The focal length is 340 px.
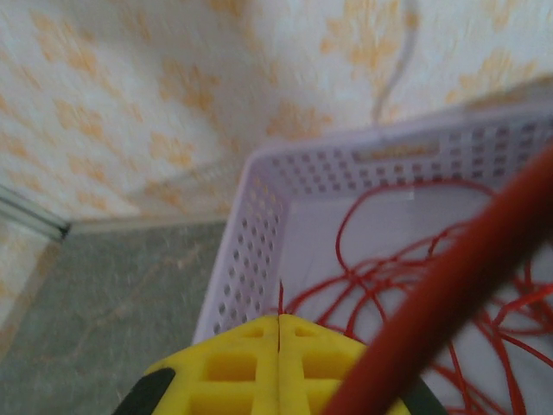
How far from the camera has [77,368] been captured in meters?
0.379

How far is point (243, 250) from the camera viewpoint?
283mm

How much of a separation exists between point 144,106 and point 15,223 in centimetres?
39.9

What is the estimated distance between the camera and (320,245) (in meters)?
0.321

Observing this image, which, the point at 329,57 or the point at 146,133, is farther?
the point at 146,133

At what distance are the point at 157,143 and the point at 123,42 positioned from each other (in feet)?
0.372

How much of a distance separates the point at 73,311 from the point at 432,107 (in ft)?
1.551

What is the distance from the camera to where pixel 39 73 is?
28.7 cm

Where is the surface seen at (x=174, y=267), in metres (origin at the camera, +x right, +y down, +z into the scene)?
(-0.124, 0.074, 0.396)

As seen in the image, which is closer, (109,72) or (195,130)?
(109,72)

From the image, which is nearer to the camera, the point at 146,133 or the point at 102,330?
the point at 146,133

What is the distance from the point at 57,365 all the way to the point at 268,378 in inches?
17.87

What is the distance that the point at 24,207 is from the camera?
52.7 cm

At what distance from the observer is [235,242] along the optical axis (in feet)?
0.902

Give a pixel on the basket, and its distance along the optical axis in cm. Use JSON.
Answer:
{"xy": [260, 226], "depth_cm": 30.8}

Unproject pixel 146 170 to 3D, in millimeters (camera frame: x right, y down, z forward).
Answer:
(-154, -39, 390)

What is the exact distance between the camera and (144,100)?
0.955 ft

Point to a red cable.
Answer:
[449,286]

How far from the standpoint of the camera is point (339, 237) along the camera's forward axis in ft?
1.034
